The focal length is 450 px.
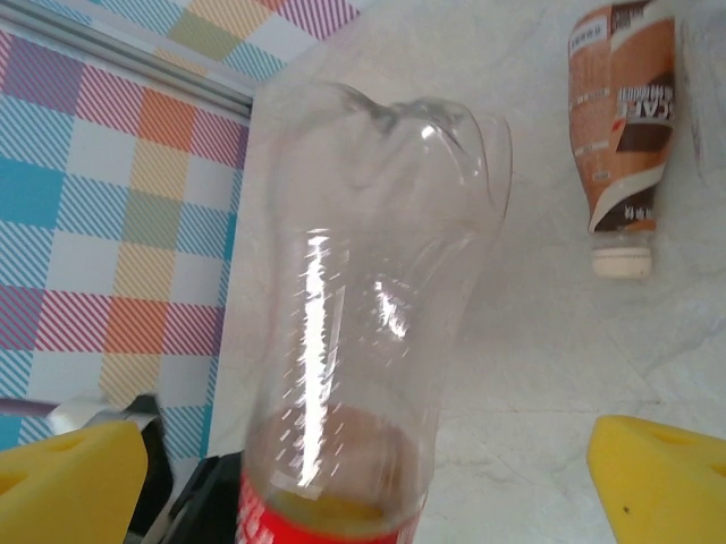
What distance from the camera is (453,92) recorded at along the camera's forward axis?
1.411 feet

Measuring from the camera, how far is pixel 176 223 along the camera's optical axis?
2.479 ft

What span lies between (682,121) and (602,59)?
0.229 feet

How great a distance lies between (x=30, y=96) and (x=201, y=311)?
0.40 metres

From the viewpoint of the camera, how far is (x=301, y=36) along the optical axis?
0.63m

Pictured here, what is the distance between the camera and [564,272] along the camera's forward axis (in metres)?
0.32

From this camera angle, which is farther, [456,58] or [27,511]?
[456,58]

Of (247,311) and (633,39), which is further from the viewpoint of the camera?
(247,311)

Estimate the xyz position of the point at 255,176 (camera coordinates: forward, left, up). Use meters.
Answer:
(0.726, 0.166, 0.159)

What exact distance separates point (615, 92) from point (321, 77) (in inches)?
17.54

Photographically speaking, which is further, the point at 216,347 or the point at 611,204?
the point at 216,347

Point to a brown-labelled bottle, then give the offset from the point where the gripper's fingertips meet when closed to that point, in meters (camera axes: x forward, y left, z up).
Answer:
(623, 126), offset (0.163, -0.153, 0.121)

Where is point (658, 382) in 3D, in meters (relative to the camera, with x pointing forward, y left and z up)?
(0.269, -0.184, -0.067)

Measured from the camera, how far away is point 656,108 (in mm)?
251

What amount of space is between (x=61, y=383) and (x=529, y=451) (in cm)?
63.6

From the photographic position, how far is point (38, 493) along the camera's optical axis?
64 millimetres

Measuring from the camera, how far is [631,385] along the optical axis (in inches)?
11.04

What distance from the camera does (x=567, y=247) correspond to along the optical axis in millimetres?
324
